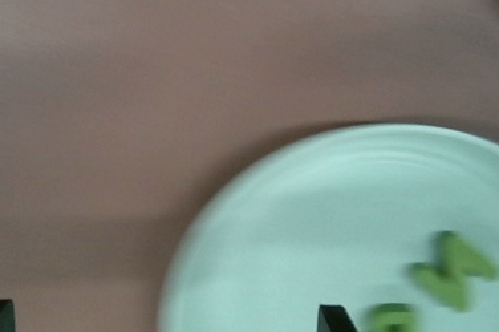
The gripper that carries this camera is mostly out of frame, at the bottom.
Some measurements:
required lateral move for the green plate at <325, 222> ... right
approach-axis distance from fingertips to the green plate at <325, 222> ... 0.070 meters
